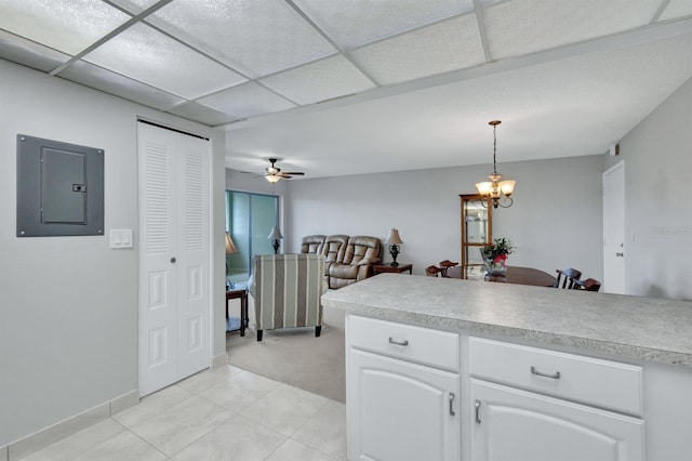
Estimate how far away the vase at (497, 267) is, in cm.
341.3
